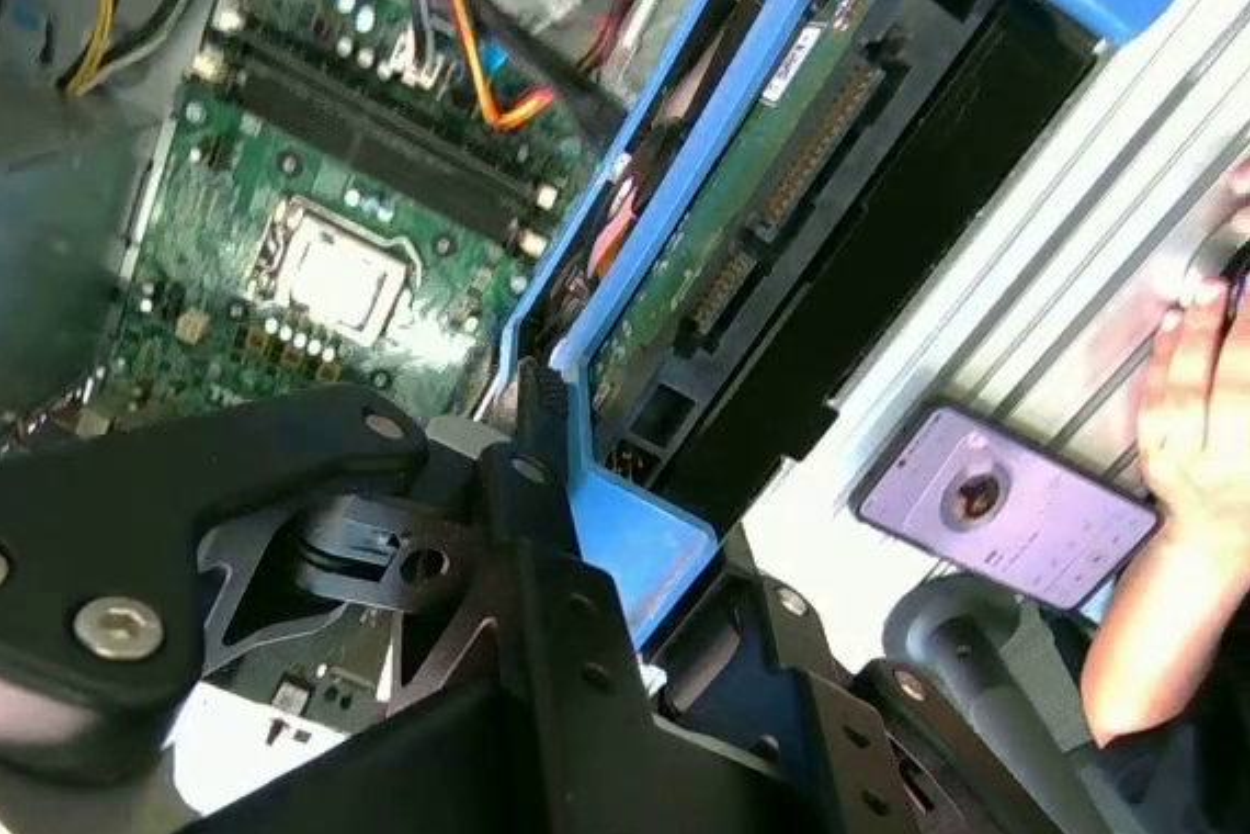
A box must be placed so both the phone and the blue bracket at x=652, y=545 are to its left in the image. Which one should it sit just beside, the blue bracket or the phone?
the phone
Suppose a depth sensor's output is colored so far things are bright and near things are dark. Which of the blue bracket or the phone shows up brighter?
the phone
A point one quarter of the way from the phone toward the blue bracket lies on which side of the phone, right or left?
left
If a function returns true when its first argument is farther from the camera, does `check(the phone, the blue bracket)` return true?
yes
